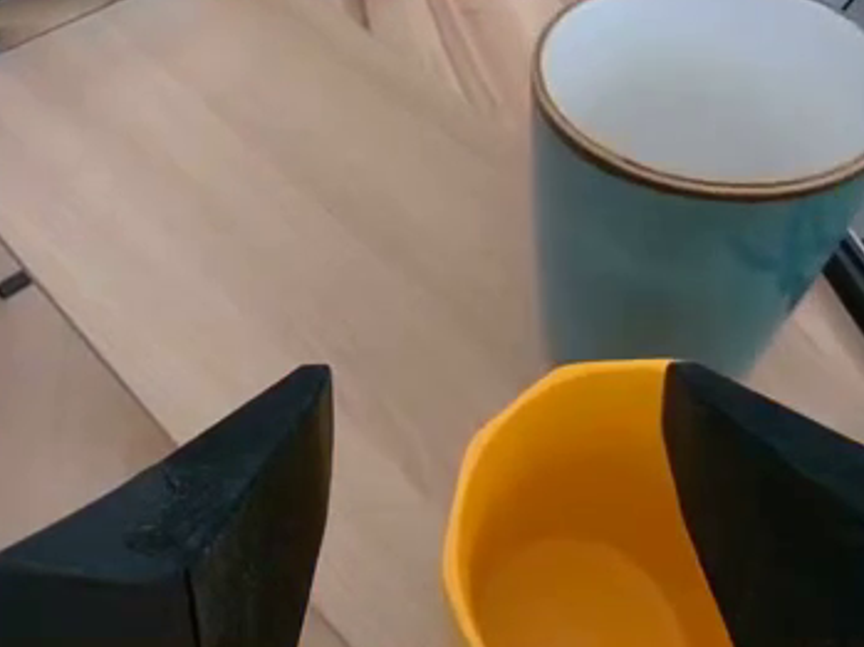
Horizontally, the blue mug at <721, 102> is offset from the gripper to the right.
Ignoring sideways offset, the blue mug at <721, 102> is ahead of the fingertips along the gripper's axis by 12.3 cm.
